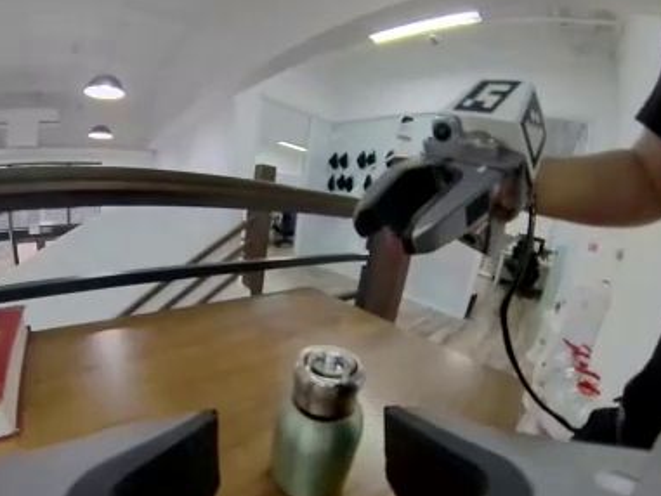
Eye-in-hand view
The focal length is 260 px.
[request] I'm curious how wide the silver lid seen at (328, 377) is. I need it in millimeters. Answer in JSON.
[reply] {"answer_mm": 47}
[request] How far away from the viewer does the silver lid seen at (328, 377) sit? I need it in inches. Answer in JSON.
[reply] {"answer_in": 6.5}
